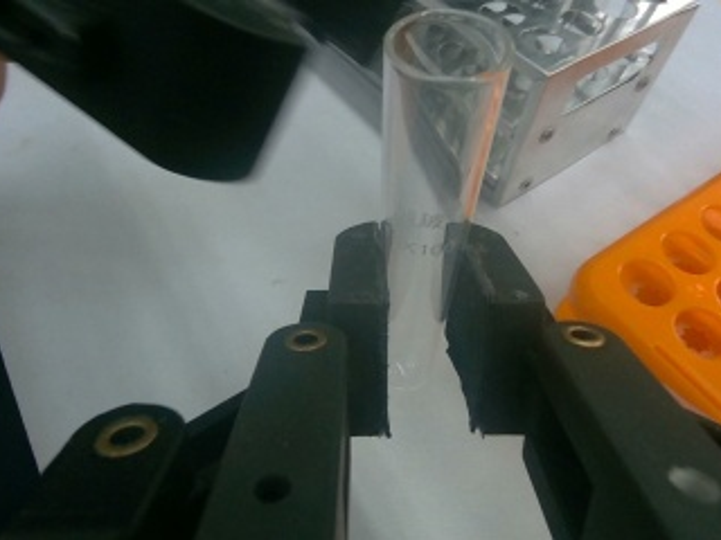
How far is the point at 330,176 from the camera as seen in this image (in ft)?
0.818

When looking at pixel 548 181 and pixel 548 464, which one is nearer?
pixel 548 464

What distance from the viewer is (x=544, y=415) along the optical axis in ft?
0.240

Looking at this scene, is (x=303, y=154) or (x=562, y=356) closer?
(x=562, y=356)

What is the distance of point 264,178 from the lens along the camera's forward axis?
9.75 inches

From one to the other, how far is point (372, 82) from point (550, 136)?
0.119 metres

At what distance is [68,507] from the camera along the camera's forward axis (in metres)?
0.050

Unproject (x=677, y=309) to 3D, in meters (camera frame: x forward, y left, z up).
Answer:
(0.150, -0.100, -0.012)

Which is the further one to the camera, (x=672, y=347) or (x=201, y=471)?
(x=672, y=347)

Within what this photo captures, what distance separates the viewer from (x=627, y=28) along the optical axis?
19.7 cm

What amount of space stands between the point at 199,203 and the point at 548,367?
204 mm

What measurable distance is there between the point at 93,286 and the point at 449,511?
0.169m

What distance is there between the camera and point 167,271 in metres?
0.217

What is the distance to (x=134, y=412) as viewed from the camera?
0.208 ft

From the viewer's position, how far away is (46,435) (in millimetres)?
179

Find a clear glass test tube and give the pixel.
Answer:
(440, 145)

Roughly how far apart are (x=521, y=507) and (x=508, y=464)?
1.4 cm

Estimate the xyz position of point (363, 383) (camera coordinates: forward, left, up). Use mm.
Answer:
(80, -1, -19)
